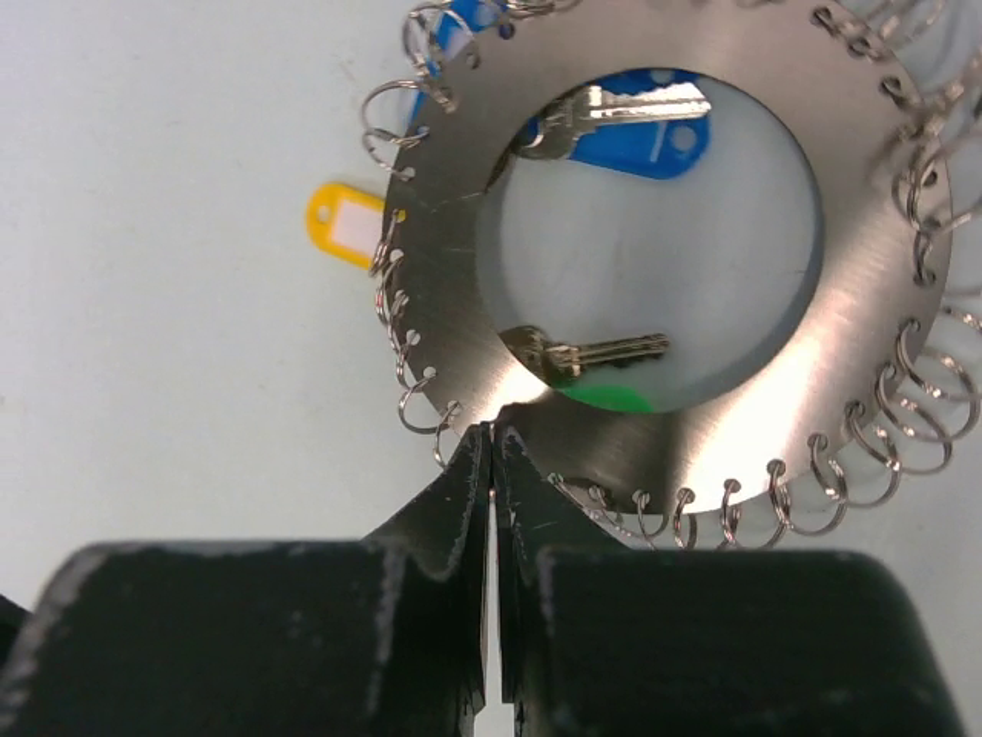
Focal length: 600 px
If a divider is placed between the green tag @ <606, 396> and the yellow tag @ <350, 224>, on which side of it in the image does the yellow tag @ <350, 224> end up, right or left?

Left.

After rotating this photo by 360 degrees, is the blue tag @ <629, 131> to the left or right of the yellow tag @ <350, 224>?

Right.

